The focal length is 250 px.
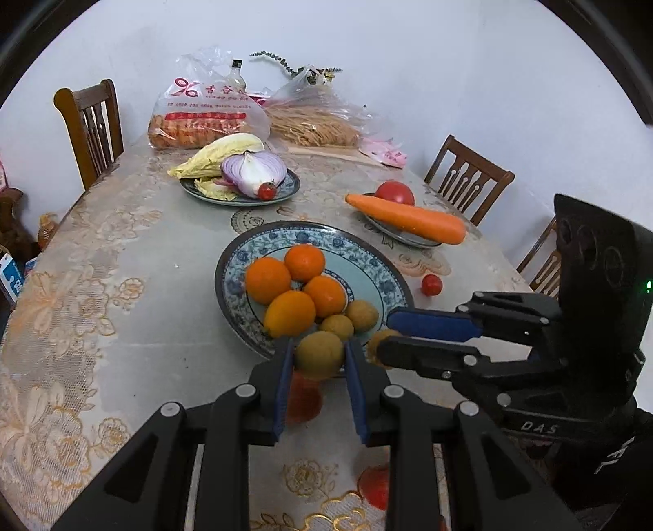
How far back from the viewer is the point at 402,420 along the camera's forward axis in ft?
0.208

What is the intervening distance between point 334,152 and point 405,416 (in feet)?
2.045

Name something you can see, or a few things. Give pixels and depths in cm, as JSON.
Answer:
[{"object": "blue patterned plate", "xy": [392, 277], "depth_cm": 24.7}, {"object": "red fruit", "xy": [302, 402], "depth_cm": 12.6}, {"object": "worktop", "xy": [123, 293], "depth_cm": 16.6}]

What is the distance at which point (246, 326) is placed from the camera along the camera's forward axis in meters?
0.169

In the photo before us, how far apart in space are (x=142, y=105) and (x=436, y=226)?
1.172m

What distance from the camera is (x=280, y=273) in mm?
182

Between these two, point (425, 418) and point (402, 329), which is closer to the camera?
point (425, 418)

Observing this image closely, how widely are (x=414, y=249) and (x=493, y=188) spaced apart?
89.6 cm

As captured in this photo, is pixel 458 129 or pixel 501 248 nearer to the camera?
pixel 501 248

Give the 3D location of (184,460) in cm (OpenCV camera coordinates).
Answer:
(-4.0, 5.6, 5.4)

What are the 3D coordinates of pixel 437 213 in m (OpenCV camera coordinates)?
(0.171, -0.092, 0.313)

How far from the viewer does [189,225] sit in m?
0.250

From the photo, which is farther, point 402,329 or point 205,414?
point 402,329

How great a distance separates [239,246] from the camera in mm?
220

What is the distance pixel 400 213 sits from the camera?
12.16 inches

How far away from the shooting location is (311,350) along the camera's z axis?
11.3 cm

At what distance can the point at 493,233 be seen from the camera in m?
1.076

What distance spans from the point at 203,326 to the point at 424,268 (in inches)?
10.61
